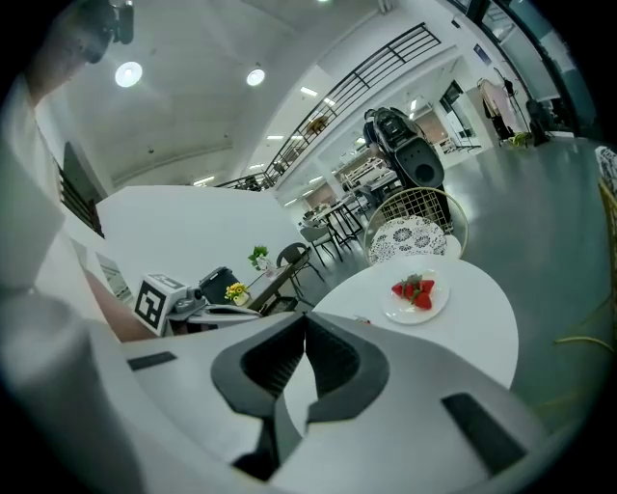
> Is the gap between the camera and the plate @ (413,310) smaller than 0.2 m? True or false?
false
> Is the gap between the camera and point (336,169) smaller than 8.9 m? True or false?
true
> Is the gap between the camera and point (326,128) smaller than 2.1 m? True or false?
false
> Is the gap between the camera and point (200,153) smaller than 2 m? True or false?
false
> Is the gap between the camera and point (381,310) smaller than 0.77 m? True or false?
true
